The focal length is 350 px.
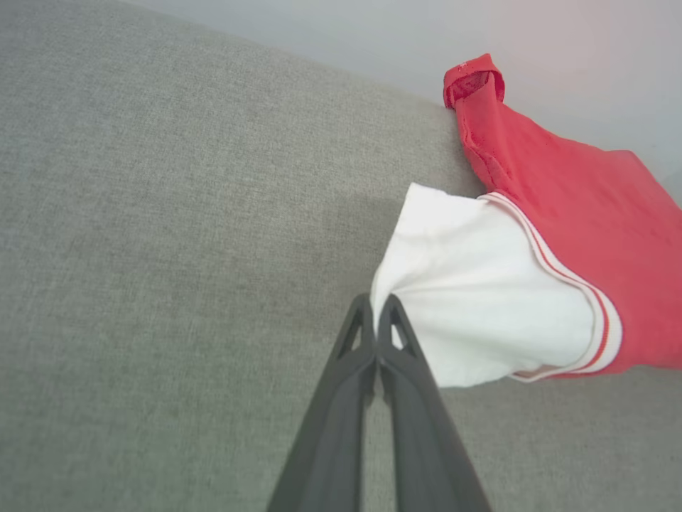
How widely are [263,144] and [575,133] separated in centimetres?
50.1

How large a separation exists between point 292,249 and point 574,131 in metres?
0.515

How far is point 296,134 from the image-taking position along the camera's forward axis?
23.3cm

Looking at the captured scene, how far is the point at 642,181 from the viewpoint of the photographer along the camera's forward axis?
0.321 m

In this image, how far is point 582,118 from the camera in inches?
18.29

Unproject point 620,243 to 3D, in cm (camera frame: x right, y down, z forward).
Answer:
(22.0, -0.9, 25.0)

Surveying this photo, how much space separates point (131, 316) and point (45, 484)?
0.068 metres

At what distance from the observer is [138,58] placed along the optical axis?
228mm

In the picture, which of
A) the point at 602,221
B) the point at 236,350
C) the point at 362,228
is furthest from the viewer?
the point at 602,221

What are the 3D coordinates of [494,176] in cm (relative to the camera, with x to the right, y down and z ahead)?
(11.2, -5.9, 24.4)

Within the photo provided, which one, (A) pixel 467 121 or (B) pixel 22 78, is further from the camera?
(A) pixel 467 121

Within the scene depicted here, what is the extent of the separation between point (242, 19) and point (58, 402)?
0.394 m

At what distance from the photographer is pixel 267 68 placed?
25.3 cm

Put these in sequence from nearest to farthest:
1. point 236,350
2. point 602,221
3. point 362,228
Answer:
1. point 236,350
2. point 362,228
3. point 602,221

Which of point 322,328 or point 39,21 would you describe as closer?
point 322,328

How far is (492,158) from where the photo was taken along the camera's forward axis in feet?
0.818

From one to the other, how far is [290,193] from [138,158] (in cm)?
8.2

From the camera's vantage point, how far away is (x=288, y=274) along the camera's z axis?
190mm

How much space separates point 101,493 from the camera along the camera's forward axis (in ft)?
0.464

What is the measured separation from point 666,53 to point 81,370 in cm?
62.5

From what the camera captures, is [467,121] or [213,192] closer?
[213,192]

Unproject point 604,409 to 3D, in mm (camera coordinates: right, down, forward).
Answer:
(168, 100, 206)

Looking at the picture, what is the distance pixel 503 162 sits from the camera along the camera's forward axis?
249 millimetres
